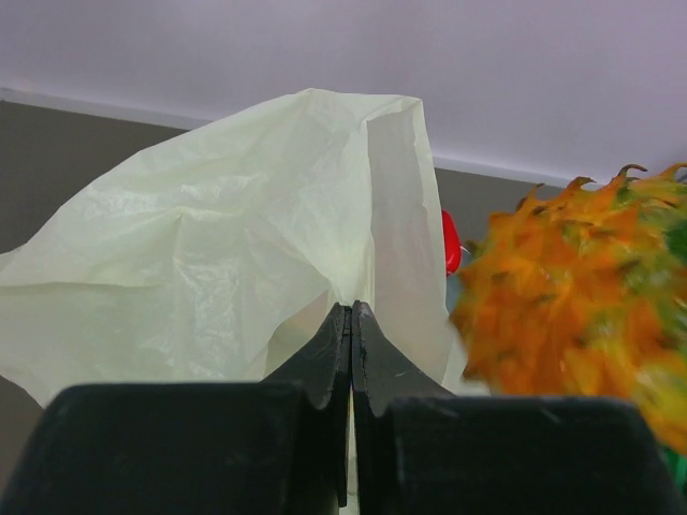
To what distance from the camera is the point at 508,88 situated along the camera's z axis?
0.596 meters

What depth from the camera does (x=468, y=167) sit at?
726 mm

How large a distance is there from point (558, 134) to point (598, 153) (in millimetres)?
110

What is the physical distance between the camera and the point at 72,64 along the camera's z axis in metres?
0.523

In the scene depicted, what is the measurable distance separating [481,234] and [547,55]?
0.262 metres

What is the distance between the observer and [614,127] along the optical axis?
26.68 inches

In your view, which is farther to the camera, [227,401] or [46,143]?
[46,143]

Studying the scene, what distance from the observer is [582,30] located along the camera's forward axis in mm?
519

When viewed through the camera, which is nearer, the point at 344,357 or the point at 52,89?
the point at 344,357

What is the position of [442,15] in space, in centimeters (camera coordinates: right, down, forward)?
(11.1, -28.7, 49.2)

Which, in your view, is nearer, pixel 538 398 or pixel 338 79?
pixel 538 398

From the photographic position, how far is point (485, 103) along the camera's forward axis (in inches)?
24.36

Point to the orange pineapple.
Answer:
[580, 300]

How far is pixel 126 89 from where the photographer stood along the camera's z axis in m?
0.561

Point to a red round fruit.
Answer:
(451, 241)

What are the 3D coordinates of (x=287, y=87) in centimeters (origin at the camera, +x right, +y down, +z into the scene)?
(-8.5, -23.4, 57.2)

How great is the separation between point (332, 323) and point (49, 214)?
505mm

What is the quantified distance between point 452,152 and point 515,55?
19.5cm

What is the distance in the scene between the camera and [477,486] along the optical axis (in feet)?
0.097

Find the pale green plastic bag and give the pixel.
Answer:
(215,247)
